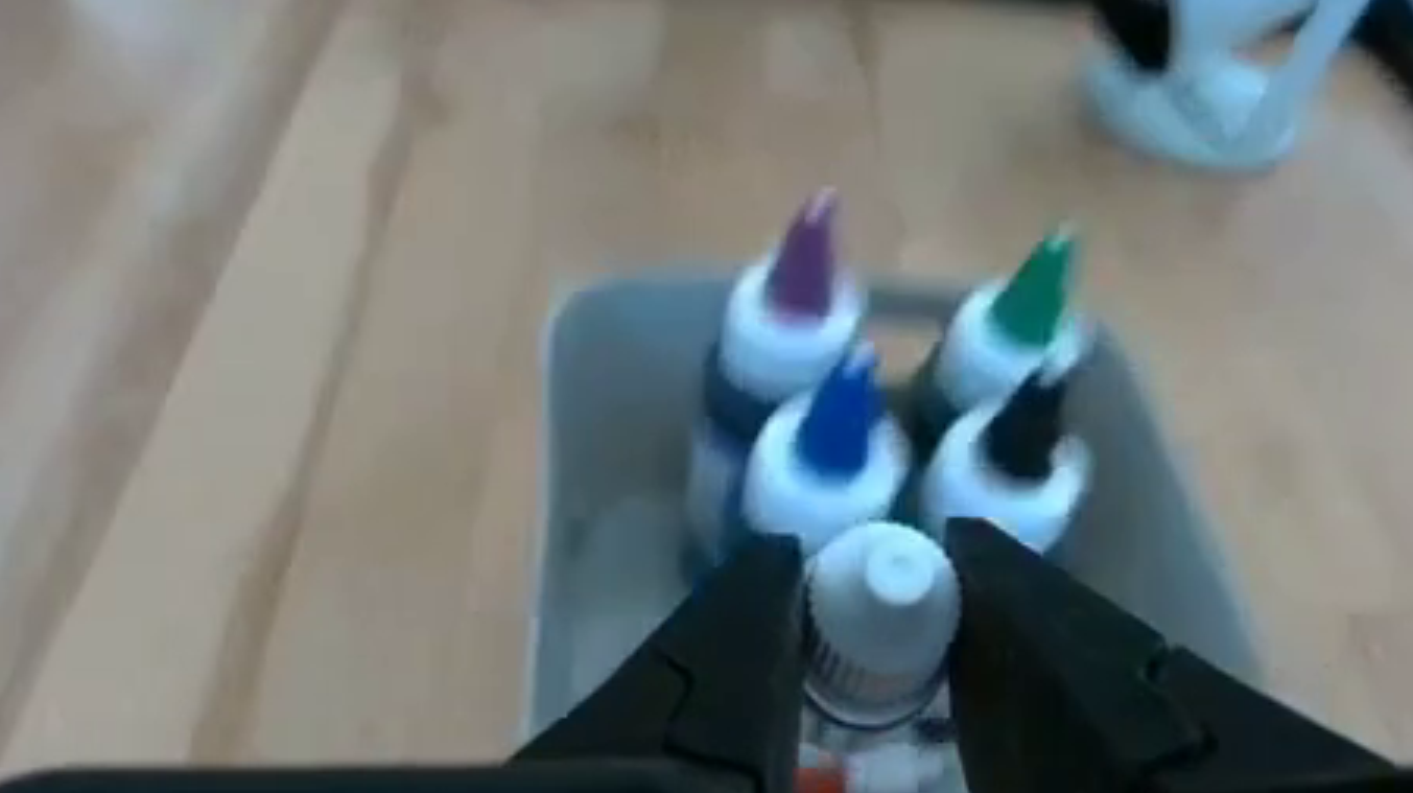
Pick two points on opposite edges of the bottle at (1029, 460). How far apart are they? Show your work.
Real span: about 2.9 cm
Opposite edges: (937, 446), (1089, 469)
Apparent span = sqrt((1089 - 937)^2 + (469 - 446)^2) = 154 px
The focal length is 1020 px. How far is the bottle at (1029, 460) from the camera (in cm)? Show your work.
Distance from the camera = focal length * real span / apparent span = 1020 * 2.9 / 154 = 19.2 cm
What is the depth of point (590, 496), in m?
0.273
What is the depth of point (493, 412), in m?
0.309
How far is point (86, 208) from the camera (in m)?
0.342
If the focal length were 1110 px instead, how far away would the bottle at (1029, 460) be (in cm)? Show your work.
Distance from the camera = focal length * real span / apparent span = 1110 * 2.9 / 154 = 20.9 cm
